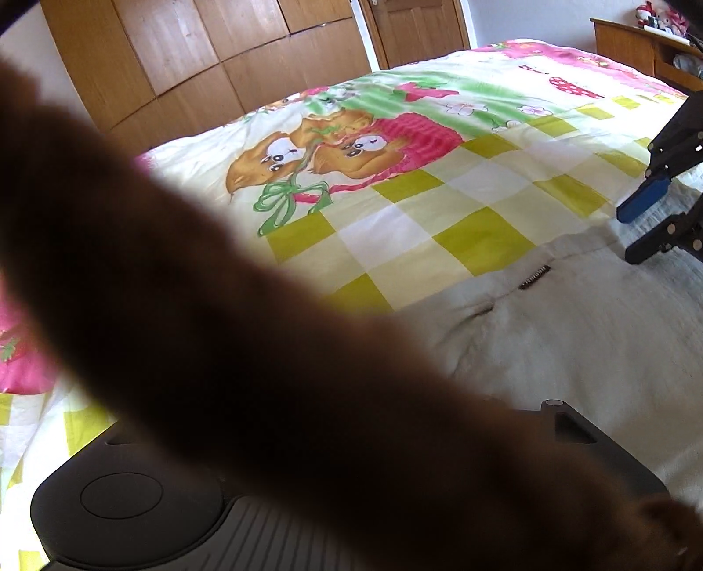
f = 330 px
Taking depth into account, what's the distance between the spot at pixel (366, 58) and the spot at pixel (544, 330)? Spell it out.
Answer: Two hundred seventeen centimetres.
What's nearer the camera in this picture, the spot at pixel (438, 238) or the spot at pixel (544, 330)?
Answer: The spot at pixel (544, 330).
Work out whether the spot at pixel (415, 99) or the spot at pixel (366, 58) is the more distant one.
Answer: The spot at pixel (366, 58).
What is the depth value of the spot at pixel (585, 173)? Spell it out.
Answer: Twenty-three centimetres.
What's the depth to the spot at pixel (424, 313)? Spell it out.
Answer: Nineteen centimetres.
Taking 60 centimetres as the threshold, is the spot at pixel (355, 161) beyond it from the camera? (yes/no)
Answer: No.
